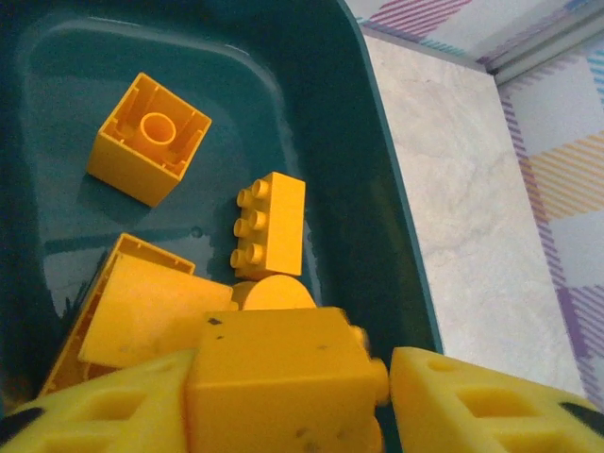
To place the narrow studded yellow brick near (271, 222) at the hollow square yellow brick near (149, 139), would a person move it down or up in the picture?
up
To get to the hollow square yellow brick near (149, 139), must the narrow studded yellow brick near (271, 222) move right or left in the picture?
left
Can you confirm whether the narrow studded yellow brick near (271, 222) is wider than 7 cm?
no
